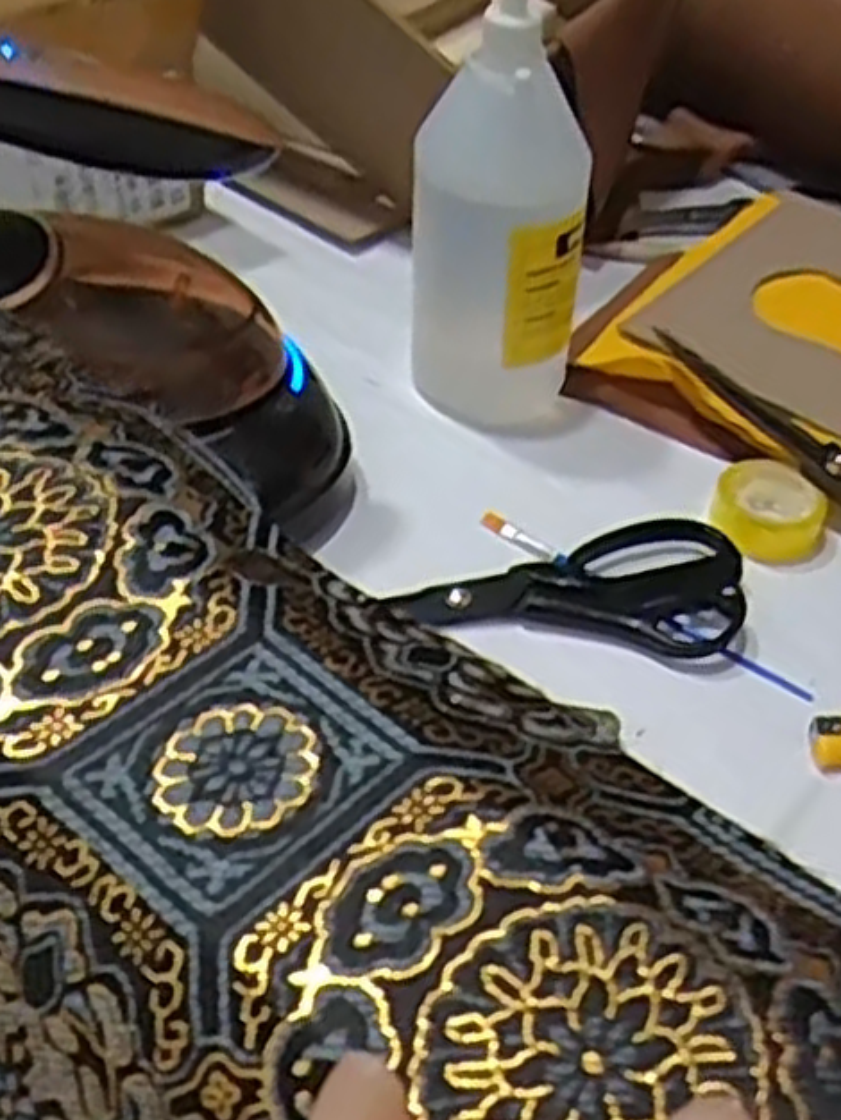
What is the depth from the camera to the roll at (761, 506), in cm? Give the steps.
Edges: (708, 512), (829, 512)
Physical size across the line of sight ≈ 5.4 cm
Size in the image = 829 - 708 = 121 px
Focal length ≈ 1220 px
Depth = focal length * physical size / size in the image = 1220 * 5.4 / 121 = 54.4 cm
